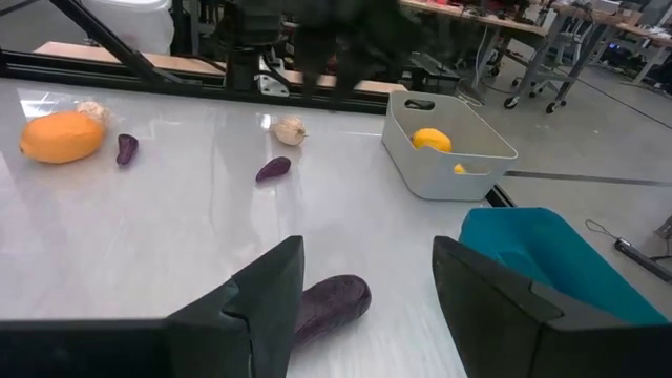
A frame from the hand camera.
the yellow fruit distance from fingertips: 15 in
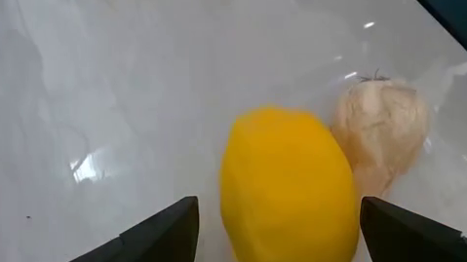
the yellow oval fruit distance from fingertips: 1 in
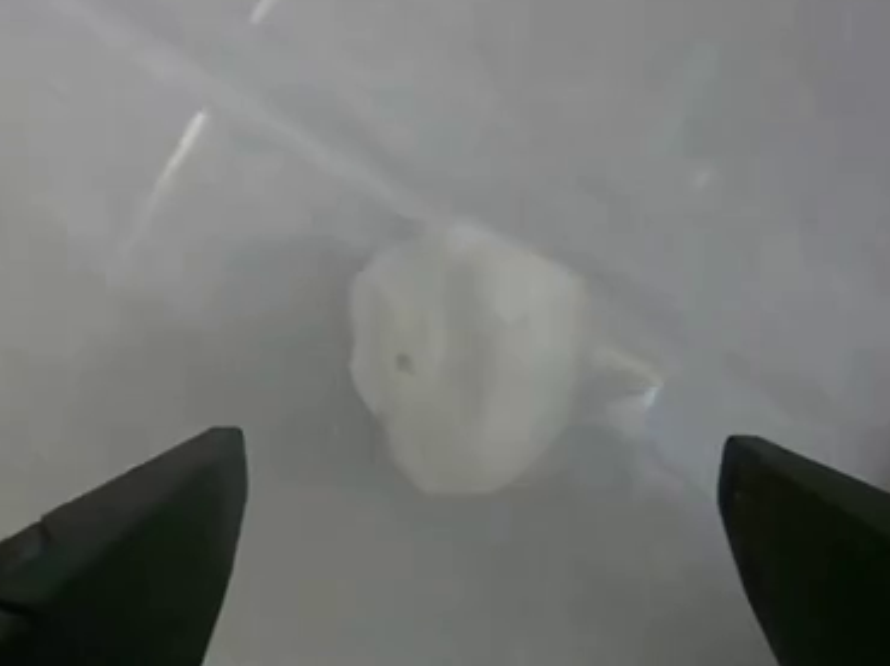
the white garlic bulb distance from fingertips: 4 in
